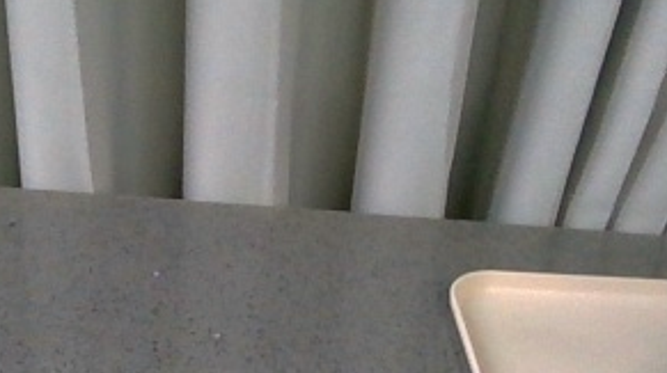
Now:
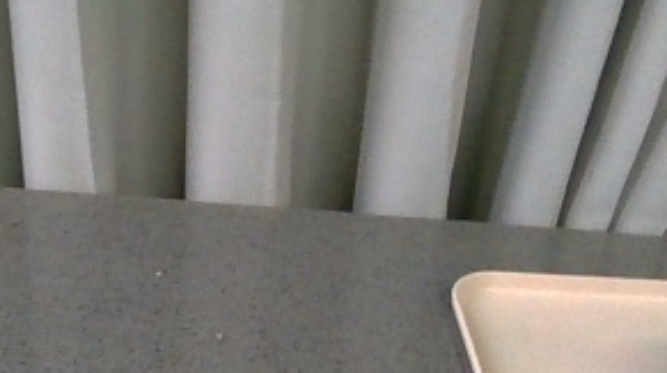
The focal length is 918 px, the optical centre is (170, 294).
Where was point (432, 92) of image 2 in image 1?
[430, 91]
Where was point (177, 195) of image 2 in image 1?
[175, 195]
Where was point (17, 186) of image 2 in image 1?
[14, 186]
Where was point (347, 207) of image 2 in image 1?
[344, 206]
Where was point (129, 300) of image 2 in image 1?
[127, 300]
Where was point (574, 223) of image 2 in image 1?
[572, 222]
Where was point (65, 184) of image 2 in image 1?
[62, 183]
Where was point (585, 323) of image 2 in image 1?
[584, 322]
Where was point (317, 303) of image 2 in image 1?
[315, 302]
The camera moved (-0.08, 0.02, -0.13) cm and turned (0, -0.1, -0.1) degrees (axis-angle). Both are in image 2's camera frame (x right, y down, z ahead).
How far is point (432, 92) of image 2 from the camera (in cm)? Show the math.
Same point in image 1: (430, 91)
Lens distortion: small
Without the rotation = (430, 91) rotated by (0, 0.1, 0.1) degrees = (432, 91)
Parallax in y = 91 - 92 = -1 px, too small to triangulate
Depth by eye: about 63.9 cm
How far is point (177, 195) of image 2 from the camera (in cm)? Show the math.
Same point in image 1: (175, 195)
Lens distortion: small
Without the rotation = (175, 195) rotated by (0, 0.1, 0.1) degrees = (177, 195)
Parallax in x = 177 - 177 = 0 px, too small to triangulate
Depth by eye: about 74.7 cm
